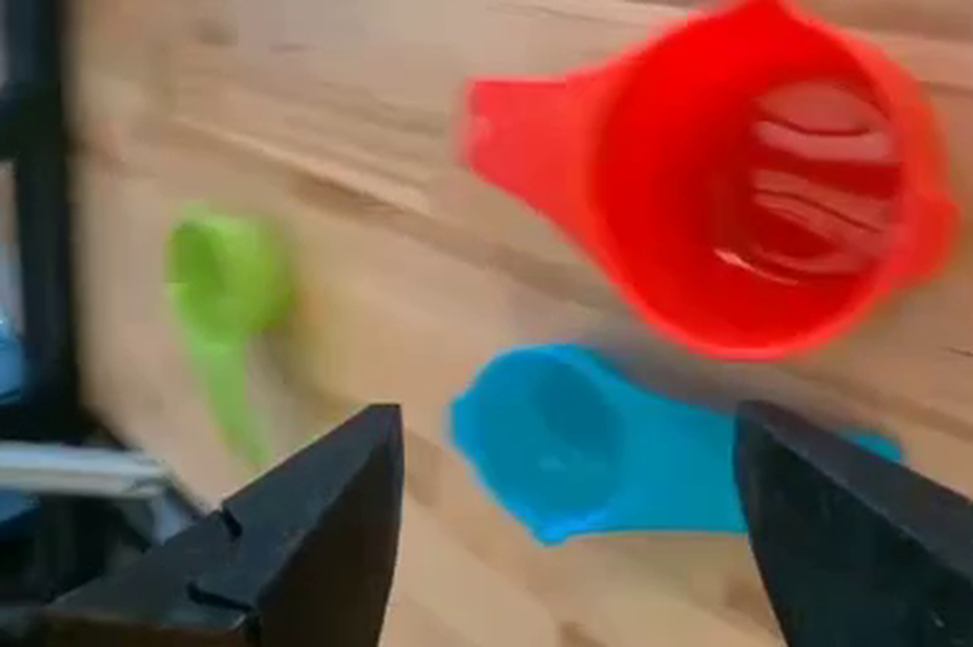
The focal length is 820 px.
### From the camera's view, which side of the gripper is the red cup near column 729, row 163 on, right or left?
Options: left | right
right

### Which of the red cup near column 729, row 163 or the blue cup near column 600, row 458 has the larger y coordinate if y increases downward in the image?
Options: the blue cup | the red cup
the blue cup

